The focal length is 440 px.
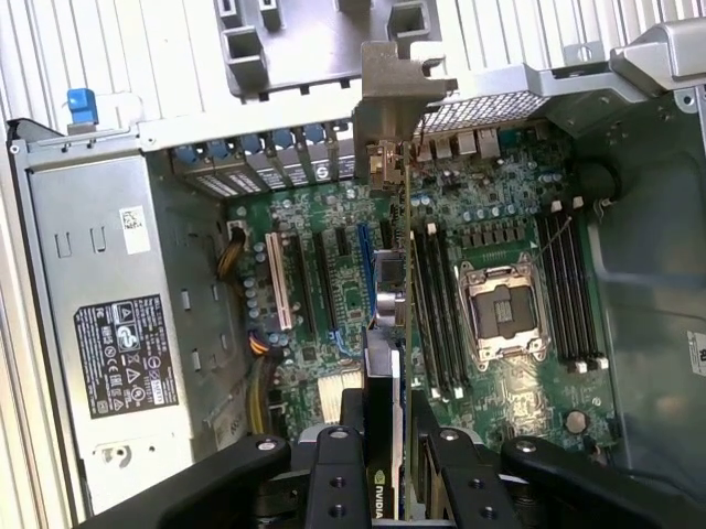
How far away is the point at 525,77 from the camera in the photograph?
0.815 feet

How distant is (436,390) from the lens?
39.4 cm

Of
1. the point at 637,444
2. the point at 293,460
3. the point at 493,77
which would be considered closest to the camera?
the point at 293,460

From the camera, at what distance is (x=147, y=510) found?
0.277 feet

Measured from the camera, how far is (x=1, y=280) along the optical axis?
1.320ft

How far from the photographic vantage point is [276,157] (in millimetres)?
288

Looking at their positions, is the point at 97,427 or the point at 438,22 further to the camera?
the point at 438,22

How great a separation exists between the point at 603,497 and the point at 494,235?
0.324 metres

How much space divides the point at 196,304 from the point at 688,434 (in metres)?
0.367

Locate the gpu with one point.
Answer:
(406,254)

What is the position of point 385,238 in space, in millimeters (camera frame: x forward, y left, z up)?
(389, -28, 27)

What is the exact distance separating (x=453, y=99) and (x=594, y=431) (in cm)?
33.7

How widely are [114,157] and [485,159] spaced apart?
0.944 ft

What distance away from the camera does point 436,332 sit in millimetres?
395

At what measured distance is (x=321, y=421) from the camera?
1.301 feet

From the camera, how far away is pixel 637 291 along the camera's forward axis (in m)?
0.352

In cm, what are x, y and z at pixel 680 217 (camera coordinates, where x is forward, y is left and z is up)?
(29.5, -22.3, 3.5)

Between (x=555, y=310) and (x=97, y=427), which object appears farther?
(x=555, y=310)
